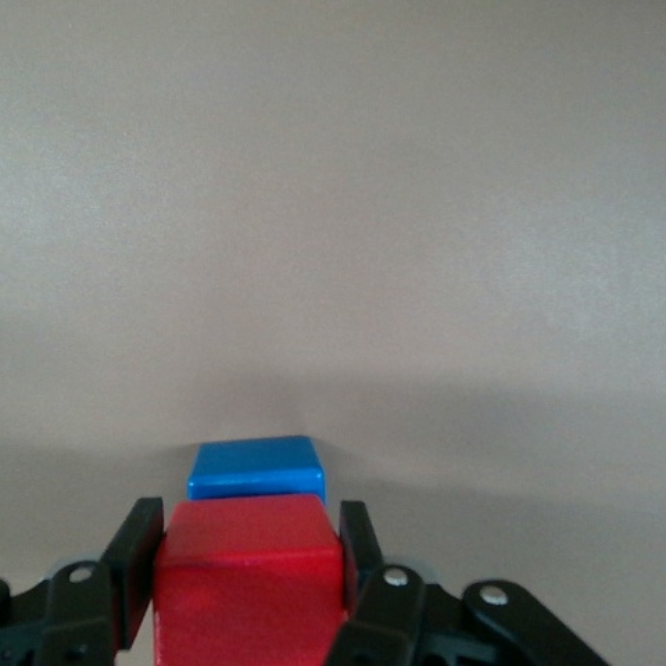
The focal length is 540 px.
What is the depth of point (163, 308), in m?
0.229
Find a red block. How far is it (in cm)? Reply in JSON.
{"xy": [249, 580], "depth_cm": 13.2}
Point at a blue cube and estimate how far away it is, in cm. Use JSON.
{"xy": [257, 468], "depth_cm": 19.4}
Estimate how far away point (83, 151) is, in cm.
22.2
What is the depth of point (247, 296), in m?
0.231
